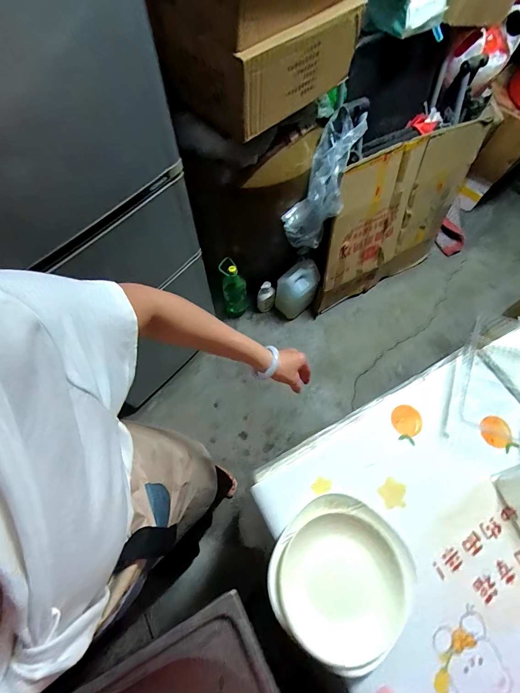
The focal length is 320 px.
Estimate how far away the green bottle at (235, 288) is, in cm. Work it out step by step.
Endpoints: (227, 257), (237, 318)
Real span ≈ 26.3 cm
Span in pixels = sqrt((237 - 227)^2 + (318 - 257)^2) = 62 px
Distance = focal length * real span / span in pixels = 320 * 26.3 / 62 = 135.7 cm
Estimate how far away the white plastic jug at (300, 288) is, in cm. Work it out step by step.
Endpoints: (276, 309), (317, 268)
Real span ≈ 25.8 cm
Span in pixels = sqrt((317 - 276)^2 + (309 - 268)^2) = 58 px
Distance = focal length * real span / span in pixels = 320 * 25.8 / 58 = 142.3 cm
